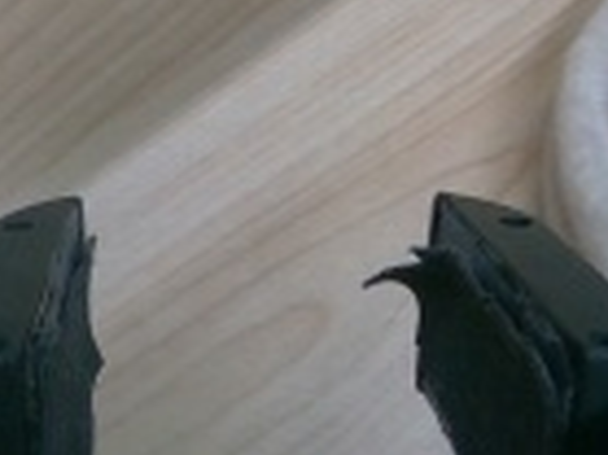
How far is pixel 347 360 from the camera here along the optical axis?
0.160 m

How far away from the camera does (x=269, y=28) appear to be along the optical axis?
17.4cm

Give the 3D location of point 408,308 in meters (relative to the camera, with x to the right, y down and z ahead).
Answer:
(0.017, 0.014, 0.165)

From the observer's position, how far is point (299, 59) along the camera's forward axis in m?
0.174

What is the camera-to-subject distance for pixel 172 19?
0.171 m

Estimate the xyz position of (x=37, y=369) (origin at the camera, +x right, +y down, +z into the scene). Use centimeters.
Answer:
(-2.3, 1.2, 8.0)

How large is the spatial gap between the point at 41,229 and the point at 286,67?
0.081m

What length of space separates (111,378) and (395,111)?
69 millimetres

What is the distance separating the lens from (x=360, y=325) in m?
0.162

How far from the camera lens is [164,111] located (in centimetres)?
16.6

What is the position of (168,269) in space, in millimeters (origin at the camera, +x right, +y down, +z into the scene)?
(-23, 7, 158)

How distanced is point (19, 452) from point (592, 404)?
1.86 inches

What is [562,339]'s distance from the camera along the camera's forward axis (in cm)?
8.3

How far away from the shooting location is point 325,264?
164mm

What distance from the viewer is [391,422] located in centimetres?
15.9
